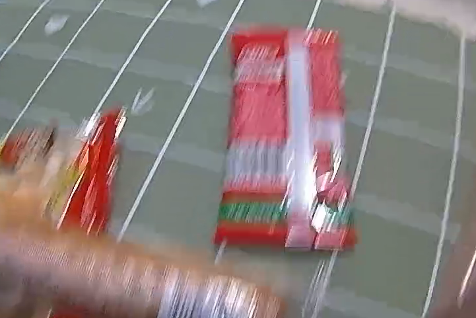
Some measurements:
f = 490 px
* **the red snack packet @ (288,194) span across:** 58 mm
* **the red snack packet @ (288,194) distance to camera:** 224 mm
